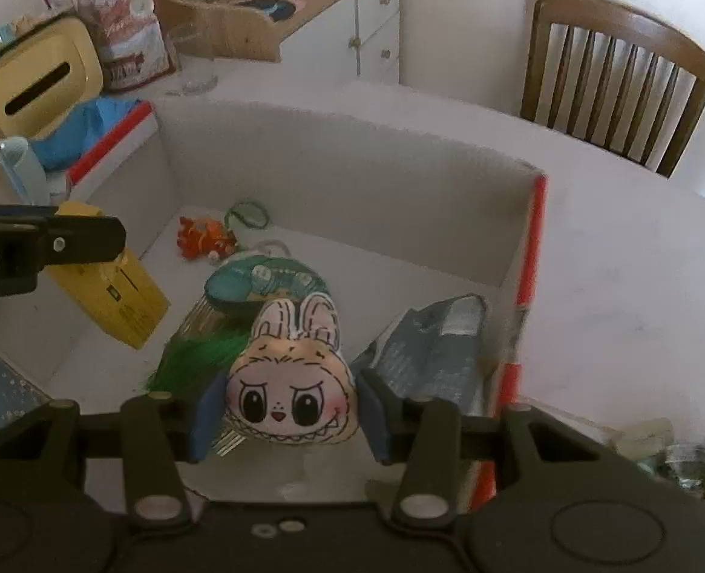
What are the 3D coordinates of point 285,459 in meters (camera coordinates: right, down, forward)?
(-0.036, 0.099, 0.241)

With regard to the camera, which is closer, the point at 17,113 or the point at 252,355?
the point at 252,355

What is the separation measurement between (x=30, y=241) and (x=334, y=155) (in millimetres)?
208

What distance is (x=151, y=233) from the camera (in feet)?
1.104

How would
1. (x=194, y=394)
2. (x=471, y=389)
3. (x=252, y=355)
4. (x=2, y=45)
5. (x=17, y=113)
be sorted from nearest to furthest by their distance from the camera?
1. (x=194, y=394)
2. (x=252, y=355)
3. (x=471, y=389)
4. (x=2, y=45)
5. (x=17, y=113)

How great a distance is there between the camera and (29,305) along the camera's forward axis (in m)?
0.232

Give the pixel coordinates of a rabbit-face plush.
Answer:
(291, 392)

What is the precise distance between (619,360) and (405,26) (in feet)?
3.337

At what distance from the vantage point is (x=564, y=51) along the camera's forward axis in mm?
826

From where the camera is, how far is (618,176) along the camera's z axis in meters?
0.396

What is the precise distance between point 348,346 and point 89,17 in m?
0.504

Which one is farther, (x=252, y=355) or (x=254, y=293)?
(x=254, y=293)

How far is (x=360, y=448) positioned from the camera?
235 millimetres

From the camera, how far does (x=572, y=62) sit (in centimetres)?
84.6

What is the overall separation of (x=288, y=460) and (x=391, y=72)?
1.028m

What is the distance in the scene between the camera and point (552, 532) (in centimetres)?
5.1

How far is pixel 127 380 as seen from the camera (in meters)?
0.272

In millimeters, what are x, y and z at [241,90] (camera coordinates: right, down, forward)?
(-128, -235, 492)
